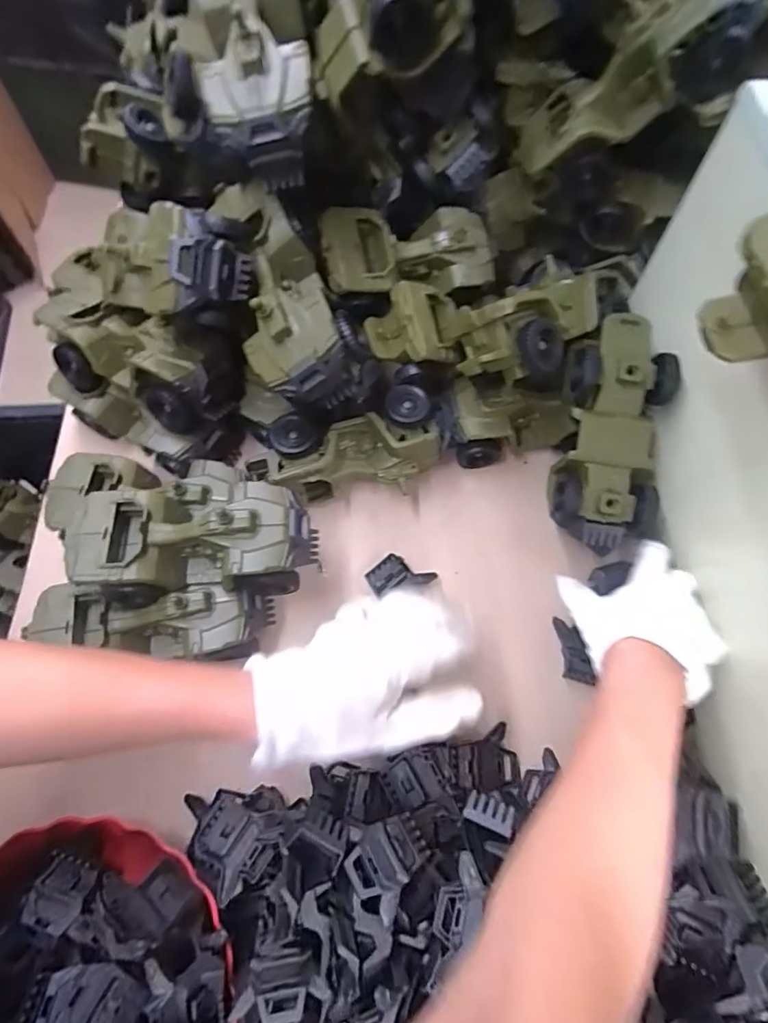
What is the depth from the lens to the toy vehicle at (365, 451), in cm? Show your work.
Edges: (267, 473), (440, 437)
Real size across the view ≈ 17.5 cm
Apparent size = √((440 − 267)² + (473 − 437)²) = 177 px
Focal length ≈ 530 px
Distance from the camera = focal length × real size ÷ apparent size = 530 × 17.5 ÷ 177 = 52.4 cm
